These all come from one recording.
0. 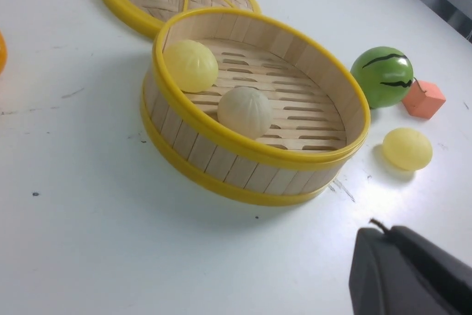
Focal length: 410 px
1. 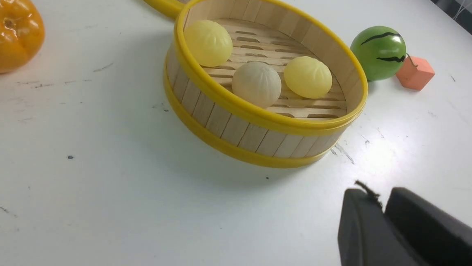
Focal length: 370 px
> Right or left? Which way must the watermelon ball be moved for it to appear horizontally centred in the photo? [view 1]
left
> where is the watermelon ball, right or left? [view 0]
right
